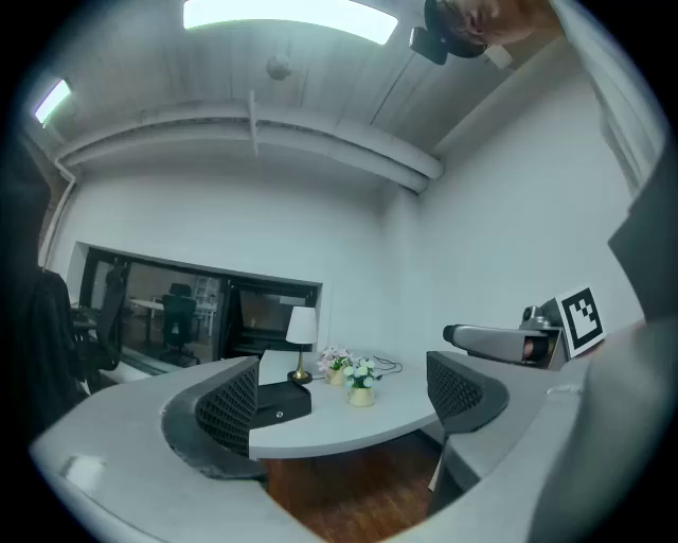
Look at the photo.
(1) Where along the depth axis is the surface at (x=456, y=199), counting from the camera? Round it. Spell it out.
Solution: one hundred three centimetres
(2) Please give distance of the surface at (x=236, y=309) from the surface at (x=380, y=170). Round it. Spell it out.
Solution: one hundred ninety-six centimetres
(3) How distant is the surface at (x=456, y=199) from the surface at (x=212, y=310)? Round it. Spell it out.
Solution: two hundred thirty-seven centimetres
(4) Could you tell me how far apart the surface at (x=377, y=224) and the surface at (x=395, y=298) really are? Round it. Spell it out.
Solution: eighty-seven centimetres
